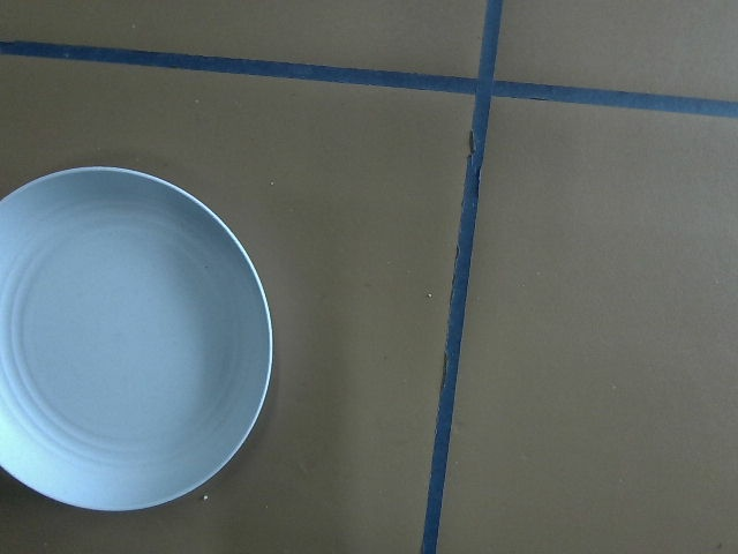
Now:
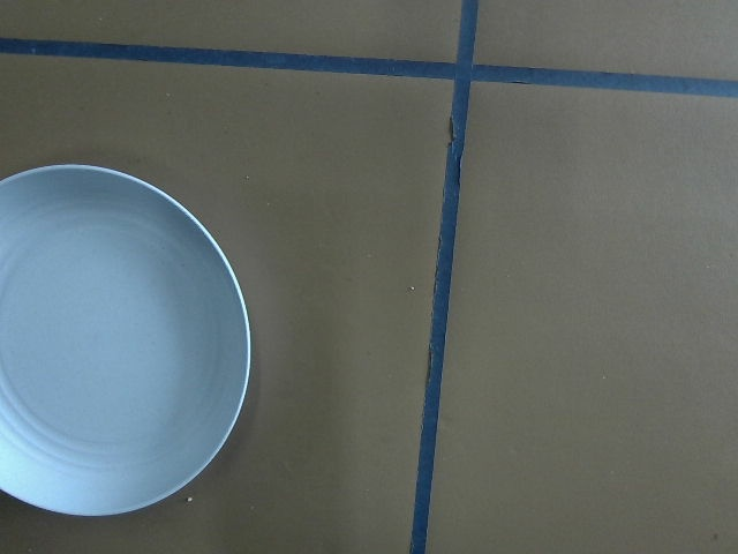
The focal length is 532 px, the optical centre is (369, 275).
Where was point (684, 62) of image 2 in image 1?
[697, 84]
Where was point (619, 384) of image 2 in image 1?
[629, 394]
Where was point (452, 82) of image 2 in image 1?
[473, 97]
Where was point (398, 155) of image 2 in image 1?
[419, 165]
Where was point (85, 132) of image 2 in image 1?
[115, 135]
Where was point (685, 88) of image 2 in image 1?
[698, 108]
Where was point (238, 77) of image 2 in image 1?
[265, 87]
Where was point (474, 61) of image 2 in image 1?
[495, 77]
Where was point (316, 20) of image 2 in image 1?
[343, 33]
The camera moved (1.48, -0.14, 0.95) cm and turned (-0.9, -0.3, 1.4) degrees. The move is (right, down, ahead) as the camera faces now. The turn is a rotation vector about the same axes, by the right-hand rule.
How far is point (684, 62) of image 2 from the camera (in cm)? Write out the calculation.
Same point in image 1: (697, 84)
Lens distortion: small
Without the rotation = (697, 84) rotated by (0.9, 0.3, -1.4) degrees = (698, 66)
Shift in x = 698 − 684 = 14 px
Pixels from centre = 698 − 369 = 329 px
Depth = (focal length × move right − pixels from centre × move ahead) ÷ shift = (532 × 1.48 − 329 × 0.95) ÷ 14 = (787.36 − 312.55) ÷ 14 = 474.81 ÷ 14 = 33.9 cm
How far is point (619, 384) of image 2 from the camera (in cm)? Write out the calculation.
Same point in image 1: (629, 394)
Lens distortion: small
Without the rotation = (629, 394) rotated by (0.9, 0.3, -1.4) degrees = (634, 379)
Shift in x = 634 − 619 = 15 px
Pixels from centre = 634 − 369 = 265 px
Depth = (focal length × move right − pixels from centre × move ahead) ÷ shift = (532 × 1.48 − 265 × 0.95) ÷ 15 = (787.36 − 251.75) ÷ 15 = 535.61 ÷ 15 = 35.7 cm
